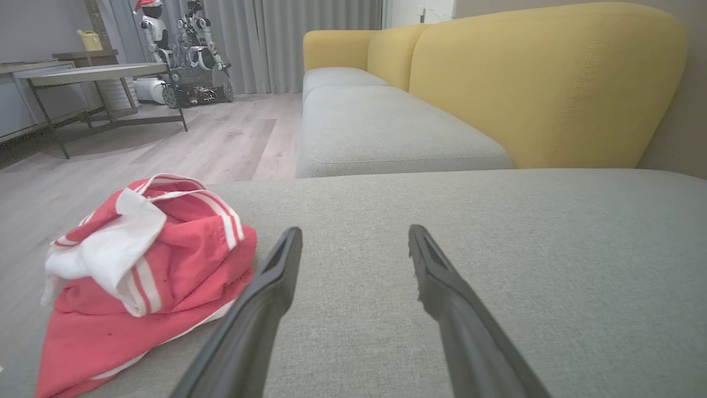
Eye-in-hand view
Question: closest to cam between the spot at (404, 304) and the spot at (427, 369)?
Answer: The spot at (427, 369).

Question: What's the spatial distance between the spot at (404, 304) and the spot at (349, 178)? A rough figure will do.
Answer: 11 in.

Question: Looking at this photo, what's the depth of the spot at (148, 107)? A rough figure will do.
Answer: 108 in.

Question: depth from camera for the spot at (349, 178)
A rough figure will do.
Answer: 19 in.

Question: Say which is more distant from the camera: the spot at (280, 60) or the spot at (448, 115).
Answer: The spot at (280, 60).

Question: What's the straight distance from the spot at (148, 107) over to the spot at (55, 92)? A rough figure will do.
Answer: 42 in.

